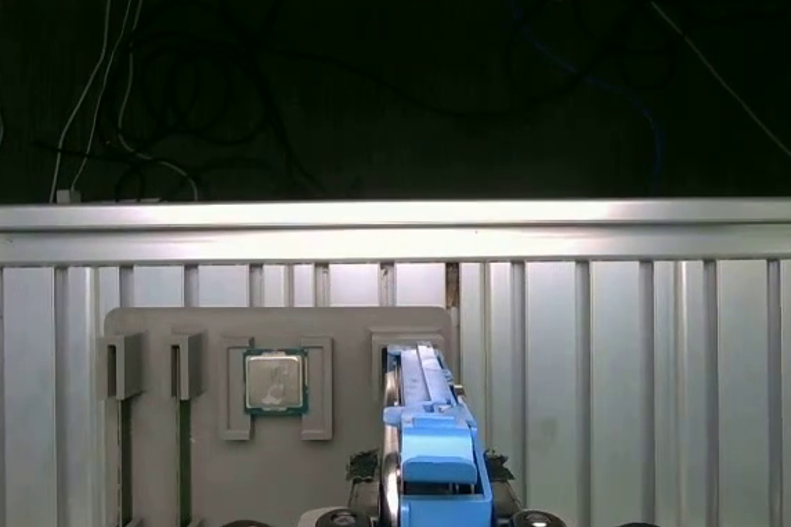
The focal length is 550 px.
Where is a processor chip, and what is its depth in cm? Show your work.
Location: (273, 372)
Opposite edges: (275, 352), (275, 414)
Span in pixels = 414 − 352 = 62 px
Actual span ≈ 3.6 cm
Distance = focal length × actual span ÷ span in pixels = 550 × 3.6 ÷ 62 = 31.9 cm
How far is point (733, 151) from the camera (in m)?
1.168
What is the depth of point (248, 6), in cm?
115.9
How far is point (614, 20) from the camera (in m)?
1.162
